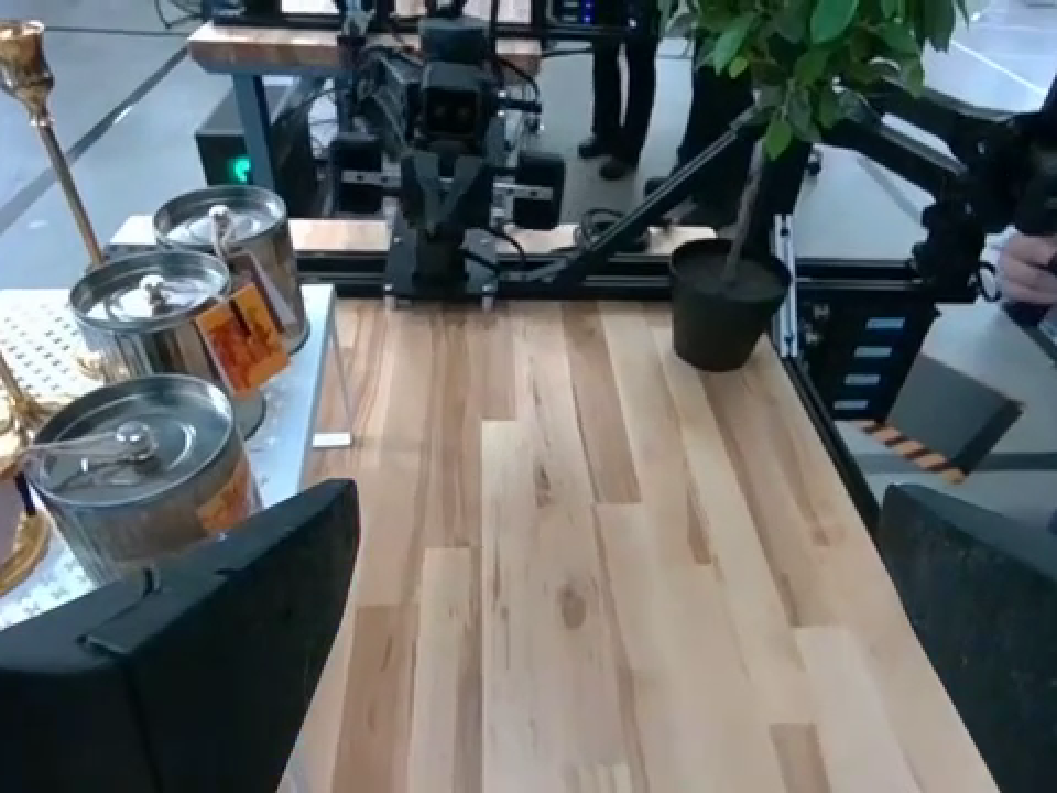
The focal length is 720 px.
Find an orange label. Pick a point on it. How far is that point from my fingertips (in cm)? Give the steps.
Where the fingertips would meet: at (621, 527), depth ~ 11.0 cm
Orange label: at (234, 322), depth ~ 35.9 cm
Forward = object depth - fingertip depth = 35.9 - 11.0 = 24.9 cm
Right of the fingertips ~ -17.2 cm
Down from the fingertips ~ -6.0 cm
Distance = sqrt(forward**2 + right**2 + down**2) = sqrt(24.9**2 + (-17.2)**2 + (-6.0)**2) = 30.9 cm
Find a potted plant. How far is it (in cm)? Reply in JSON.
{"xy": [818, 47], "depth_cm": 51.2}
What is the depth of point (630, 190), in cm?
295.0
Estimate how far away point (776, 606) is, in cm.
52.8
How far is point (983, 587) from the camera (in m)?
0.085
